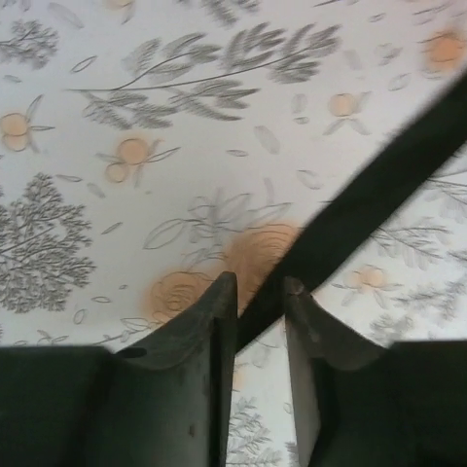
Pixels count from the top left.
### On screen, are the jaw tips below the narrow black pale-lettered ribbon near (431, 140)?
yes

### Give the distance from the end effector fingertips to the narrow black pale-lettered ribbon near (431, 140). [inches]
3.8 in

